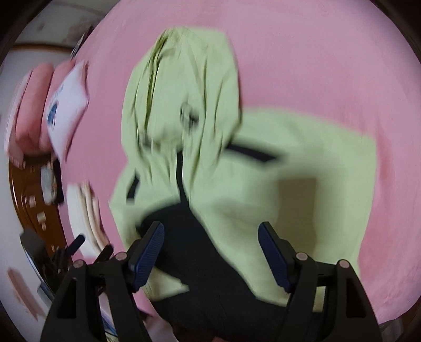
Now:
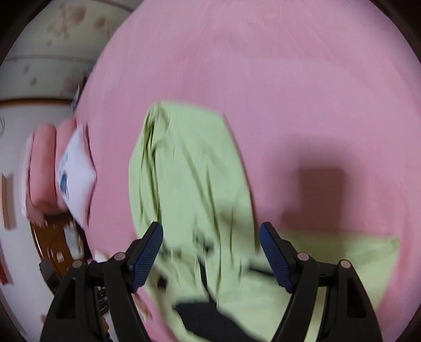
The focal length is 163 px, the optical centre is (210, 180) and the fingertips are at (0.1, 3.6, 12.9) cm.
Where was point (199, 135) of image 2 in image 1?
[204, 41]
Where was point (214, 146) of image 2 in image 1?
[214, 45]
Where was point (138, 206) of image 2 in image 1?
[130, 105]
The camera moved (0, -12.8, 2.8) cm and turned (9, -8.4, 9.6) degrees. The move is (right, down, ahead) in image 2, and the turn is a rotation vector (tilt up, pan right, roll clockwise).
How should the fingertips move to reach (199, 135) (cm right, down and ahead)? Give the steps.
Match in image 1: (204, 41)
Lens distortion: too large to triangulate
Estimated depth ~ 18.7 cm
Right of the camera ~ -1.3 cm
Down from the camera ~ -5.4 cm
From the fingertips = (right, down, depth) - fingertips = (-1.3, -5.4, 18.7) - (0.1, 3.6, 12.9) = (-1.4, -9.0, 5.8) cm
Between the fingers? no
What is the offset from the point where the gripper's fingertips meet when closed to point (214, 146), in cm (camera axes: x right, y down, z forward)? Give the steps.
Match in image 1: (214, 45)
Lens distortion: too large to triangulate
Estimated depth ~ 17.5 cm
Right of the camera = (x - centre x) * depth / focal length = (214 - 210) * 17.5 / 163 = 0.4 cm
Down from the camera = (y - centre y) * depth / focal length = (146 - 180) * 17.5 / 163 = -3.7 cm
From the fingertips = (right, down, depth) - fingertips = (0.4, -3.7, 17.5) - (0.1, 3.6, 12.9) = (0.3, -7.3, 4.6) cm
Between the fingers? no
